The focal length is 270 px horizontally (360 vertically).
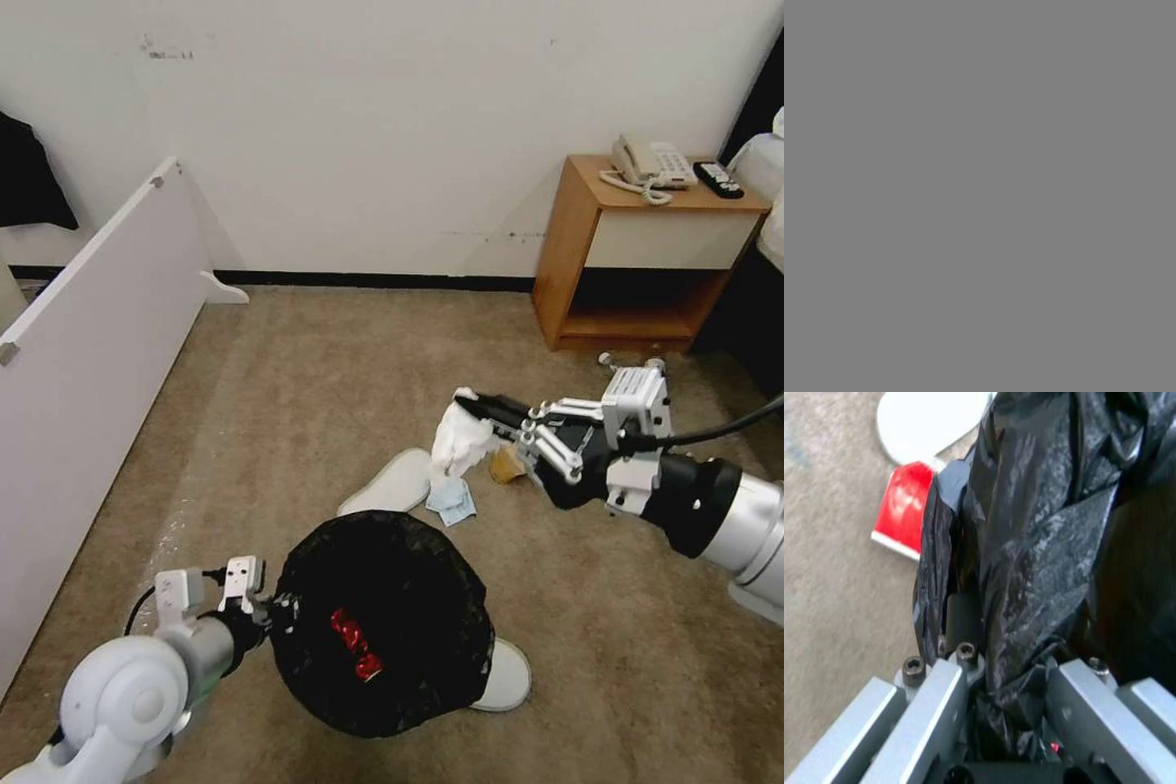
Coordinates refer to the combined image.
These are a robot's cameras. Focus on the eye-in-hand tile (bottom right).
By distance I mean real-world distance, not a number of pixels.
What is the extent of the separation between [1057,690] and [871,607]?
11.47 inches

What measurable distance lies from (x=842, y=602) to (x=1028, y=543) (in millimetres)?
293

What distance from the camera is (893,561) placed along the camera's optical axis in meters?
0.356

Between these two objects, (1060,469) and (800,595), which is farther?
(800,595)

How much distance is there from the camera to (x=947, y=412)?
0.411 m

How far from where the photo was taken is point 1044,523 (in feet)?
0.287

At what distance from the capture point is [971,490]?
4.55 inches

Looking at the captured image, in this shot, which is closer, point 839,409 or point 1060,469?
point 1060,469

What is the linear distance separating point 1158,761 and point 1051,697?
1.37 inches

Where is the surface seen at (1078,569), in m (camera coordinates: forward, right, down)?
(0.091, 0.033, -0.005)

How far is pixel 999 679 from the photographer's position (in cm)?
9.1

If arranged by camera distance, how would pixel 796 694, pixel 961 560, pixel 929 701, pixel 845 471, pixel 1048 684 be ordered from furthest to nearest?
pixel 845 471 → pixel 796 694 → pixel 961 560 → pixel 1048 684 → pixel 929 701

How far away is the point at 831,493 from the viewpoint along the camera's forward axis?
0.330 meters

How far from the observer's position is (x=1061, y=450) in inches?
3.38

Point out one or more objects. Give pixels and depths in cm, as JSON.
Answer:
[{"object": "white slipper", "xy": [928, 421], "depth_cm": 39.0}, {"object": "bag", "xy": [1038, 528], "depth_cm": 8.7}, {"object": "red packet", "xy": [903, 509], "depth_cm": 34.0}]

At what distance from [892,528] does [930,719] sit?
0.295 metres

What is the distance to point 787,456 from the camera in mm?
311

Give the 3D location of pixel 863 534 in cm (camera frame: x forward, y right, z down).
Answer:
(34.1, -15.5, -5.3)
